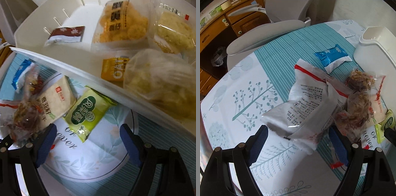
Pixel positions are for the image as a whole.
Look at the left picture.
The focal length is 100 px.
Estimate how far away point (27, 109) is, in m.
0.152
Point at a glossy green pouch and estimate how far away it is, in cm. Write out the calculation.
Position in the image: (87, 109)
Edge pixels: (76, 102), (99, 121)
Span in the image = √((99 − 76)² + (121 − 102)²) = 30 px
True span ≈ 4.3 cm
Depth = focal length × true span / span in the image = 100 × 4.3 / 30 = 14.3 cm
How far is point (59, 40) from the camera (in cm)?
19.8
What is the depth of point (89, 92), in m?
0.142
